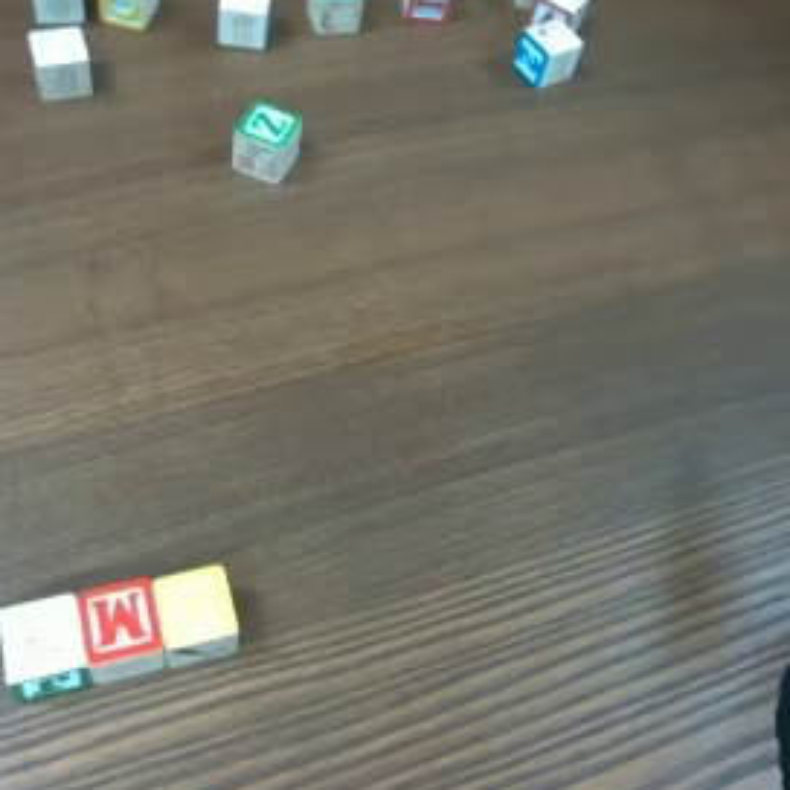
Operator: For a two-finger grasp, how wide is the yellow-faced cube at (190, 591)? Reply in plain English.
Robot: Best guess: 29 mm.
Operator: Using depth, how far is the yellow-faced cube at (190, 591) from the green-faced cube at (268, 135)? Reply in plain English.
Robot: 261 mm
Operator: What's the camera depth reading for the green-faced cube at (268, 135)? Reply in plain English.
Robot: The depth is 523 mm.
